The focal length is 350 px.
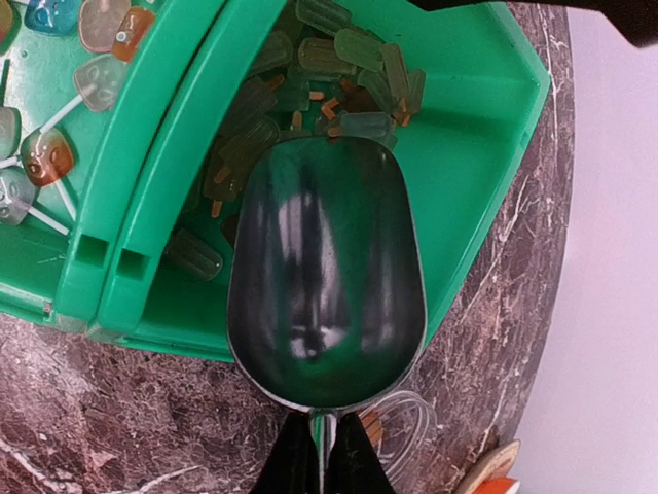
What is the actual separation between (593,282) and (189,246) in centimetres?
55.3

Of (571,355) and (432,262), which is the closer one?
(432,262)

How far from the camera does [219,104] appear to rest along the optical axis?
2.66 inches

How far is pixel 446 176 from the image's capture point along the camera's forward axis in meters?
0.14

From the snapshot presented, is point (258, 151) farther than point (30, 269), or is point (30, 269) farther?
point (258, 151)

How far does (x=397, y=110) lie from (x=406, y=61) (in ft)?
0.09

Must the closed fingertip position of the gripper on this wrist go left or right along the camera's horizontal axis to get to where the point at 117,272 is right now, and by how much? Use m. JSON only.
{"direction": "left", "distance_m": 0.046}

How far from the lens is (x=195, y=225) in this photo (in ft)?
0.47

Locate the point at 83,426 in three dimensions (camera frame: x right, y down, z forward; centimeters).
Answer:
(-12.5, 9.4, 14.1)

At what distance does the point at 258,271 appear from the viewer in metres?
0.10

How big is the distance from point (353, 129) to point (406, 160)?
30 mm

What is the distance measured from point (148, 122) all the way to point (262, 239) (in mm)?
50

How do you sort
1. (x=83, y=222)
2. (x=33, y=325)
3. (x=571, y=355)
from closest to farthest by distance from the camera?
(x=83, y=222) → (x=33, y=325) → (x=571, y=355)

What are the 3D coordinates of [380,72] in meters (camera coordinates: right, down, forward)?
(0.029, -0.083, 0.152)

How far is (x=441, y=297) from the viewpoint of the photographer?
0.418 ft

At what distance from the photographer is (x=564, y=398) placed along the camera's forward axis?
47.9 cm

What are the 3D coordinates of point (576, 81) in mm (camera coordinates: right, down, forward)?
(378, -244, 384)

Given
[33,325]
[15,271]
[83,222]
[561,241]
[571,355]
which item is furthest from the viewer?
[571,355]

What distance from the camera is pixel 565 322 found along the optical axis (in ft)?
1.54

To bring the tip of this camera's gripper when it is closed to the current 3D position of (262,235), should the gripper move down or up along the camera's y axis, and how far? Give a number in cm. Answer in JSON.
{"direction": "up", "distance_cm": 5.6}

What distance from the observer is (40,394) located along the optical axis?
12.6cm

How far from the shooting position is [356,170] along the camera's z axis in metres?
0.11

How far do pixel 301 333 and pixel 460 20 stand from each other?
12.2 cm

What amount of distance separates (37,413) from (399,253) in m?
0.19

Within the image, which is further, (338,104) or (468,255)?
(338,104)

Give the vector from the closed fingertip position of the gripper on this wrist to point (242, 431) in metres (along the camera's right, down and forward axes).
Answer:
(-0.049, 0.063, 0.103)

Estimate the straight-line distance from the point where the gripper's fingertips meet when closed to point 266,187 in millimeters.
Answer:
75
